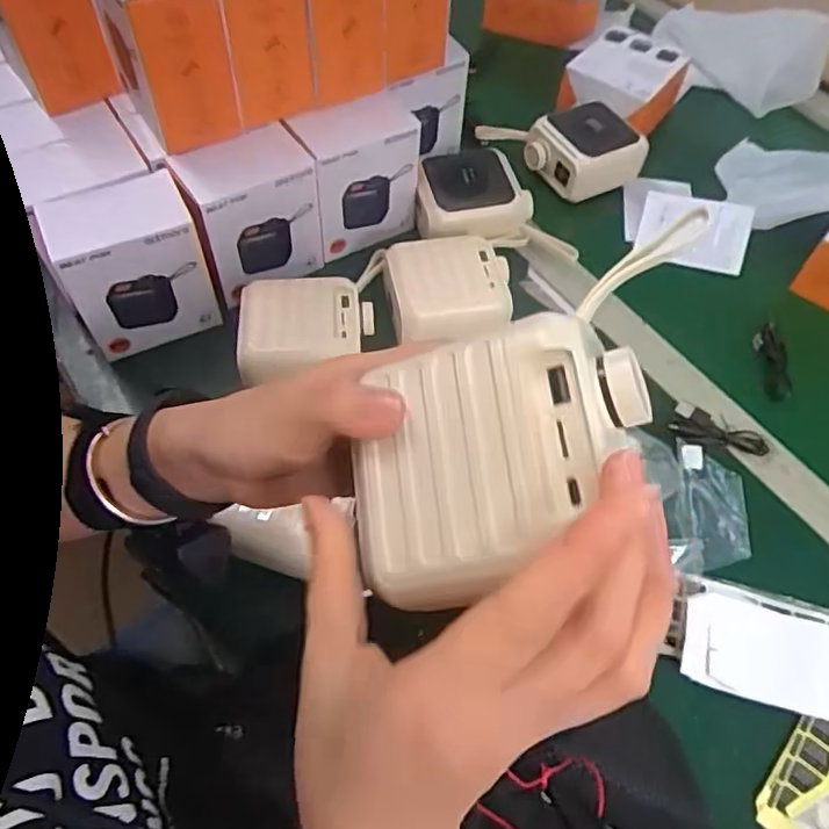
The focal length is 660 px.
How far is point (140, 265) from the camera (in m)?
0.480
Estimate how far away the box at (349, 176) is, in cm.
57.8
